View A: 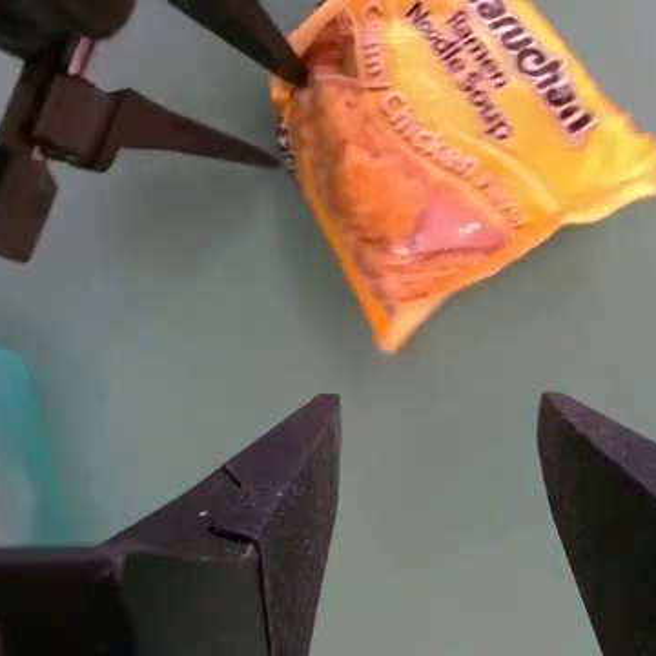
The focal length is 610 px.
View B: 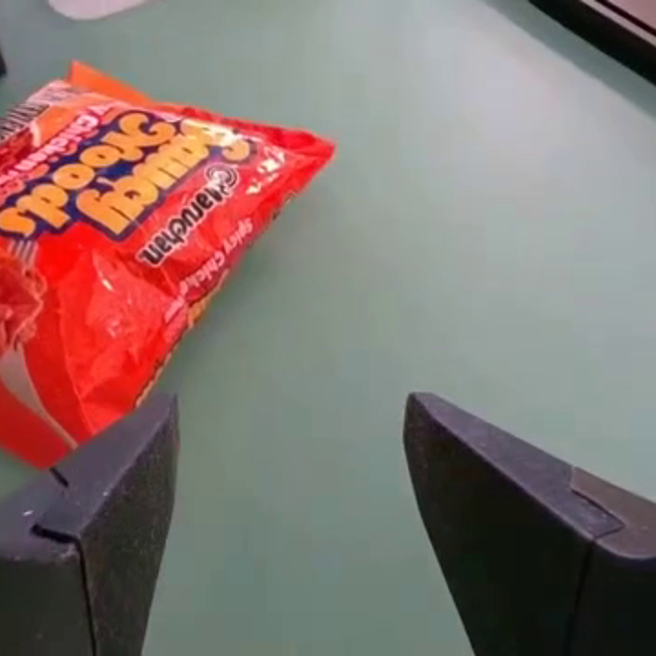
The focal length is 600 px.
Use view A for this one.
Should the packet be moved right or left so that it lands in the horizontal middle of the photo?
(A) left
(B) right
A
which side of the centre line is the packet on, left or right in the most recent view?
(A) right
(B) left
B
